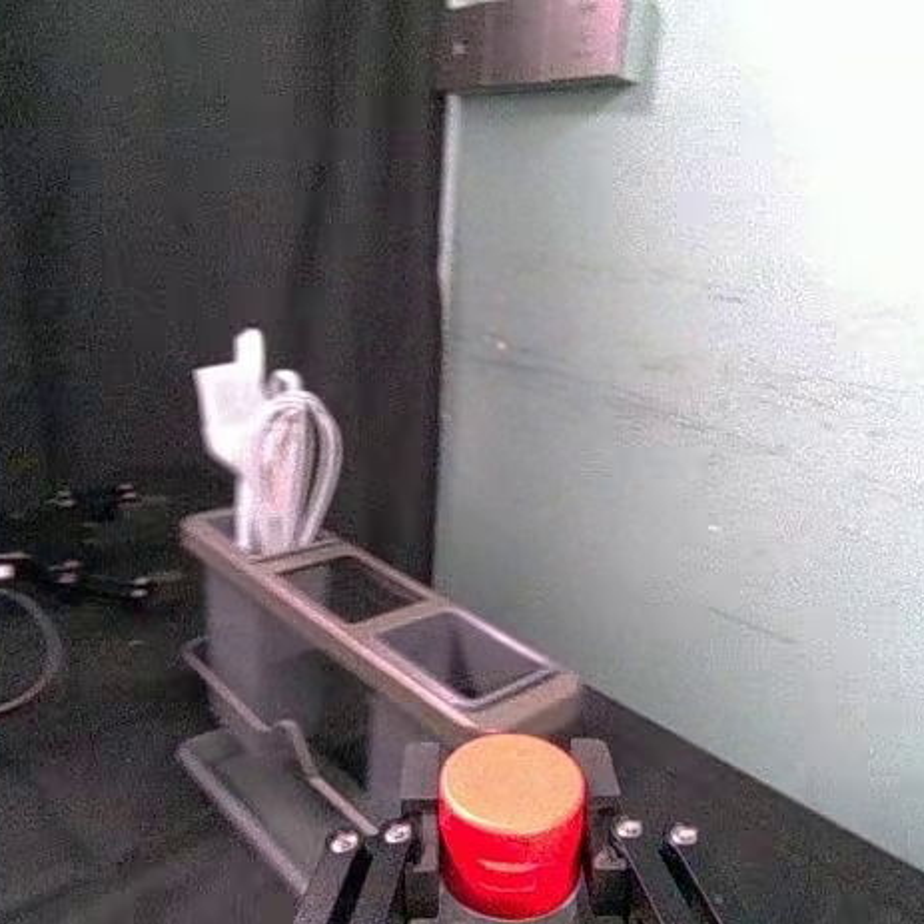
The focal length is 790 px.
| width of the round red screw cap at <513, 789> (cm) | 2 |
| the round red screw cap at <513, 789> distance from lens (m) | 0.13 |
